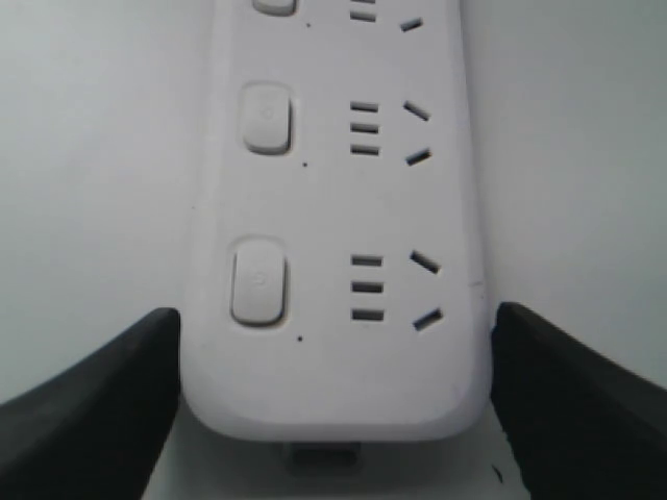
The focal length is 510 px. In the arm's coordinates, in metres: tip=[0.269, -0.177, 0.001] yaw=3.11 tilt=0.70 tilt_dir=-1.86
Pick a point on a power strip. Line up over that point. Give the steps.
Power strip: at (337, 320)
Going straight down, the gripper lands at: (338, 363)
Error right in the picture ≈ -0.001 m
Error up in the picture ≈ 0.008 m
Picture right, in the arm's axes = (cos(yaw), sin(yaw)) = (cos(3.11), sin(3.11)) = (-1.000, 0.032)
Picture up, in the arm's axes = (-sin(yaw), cos(yaw)) = (-0.032, -1.000)
Move = error right × picture right + error up × picture up = -0.001 × (-1.000, 0.032) + 0.008 × (-0.032, -1.000) = (0.001, -0.008) m
Goal = tip + move = (0.269, -0.177) + (0.001, -0.008) = (0.270, -0.185) m
Distance to move = √(0.001² + (-0.008)²) = 0.008 m
Lined up already (within 0.02 m)? 0.008 < 0.02, so yes
